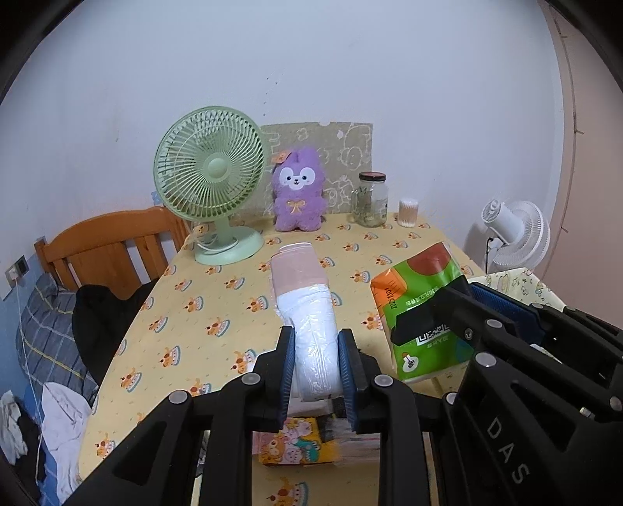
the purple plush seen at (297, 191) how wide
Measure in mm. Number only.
128
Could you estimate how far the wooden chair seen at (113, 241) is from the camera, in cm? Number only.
63.1
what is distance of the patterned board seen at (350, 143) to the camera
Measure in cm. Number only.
61.2
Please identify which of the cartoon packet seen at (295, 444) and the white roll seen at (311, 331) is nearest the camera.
white roll
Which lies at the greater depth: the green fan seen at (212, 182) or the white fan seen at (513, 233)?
white fan
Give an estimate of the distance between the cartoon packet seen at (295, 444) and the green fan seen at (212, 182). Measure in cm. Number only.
39.6
